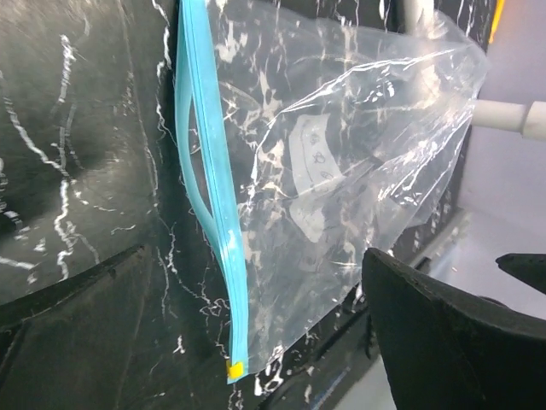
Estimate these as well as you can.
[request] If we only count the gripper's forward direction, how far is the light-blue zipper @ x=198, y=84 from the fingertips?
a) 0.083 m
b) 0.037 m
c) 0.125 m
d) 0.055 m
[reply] a) 0.083 m
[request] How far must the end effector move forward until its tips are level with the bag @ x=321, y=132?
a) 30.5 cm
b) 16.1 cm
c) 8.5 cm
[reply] b) 16.1 cm
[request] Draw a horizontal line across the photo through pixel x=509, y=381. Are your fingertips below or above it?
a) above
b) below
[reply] a) above
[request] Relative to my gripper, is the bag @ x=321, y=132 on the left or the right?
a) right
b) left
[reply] a) right
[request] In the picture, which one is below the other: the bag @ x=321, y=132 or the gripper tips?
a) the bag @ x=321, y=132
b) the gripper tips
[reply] b) the gripper tips
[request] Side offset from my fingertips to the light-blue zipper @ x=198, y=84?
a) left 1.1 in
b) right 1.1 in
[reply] a) left 1.1 in
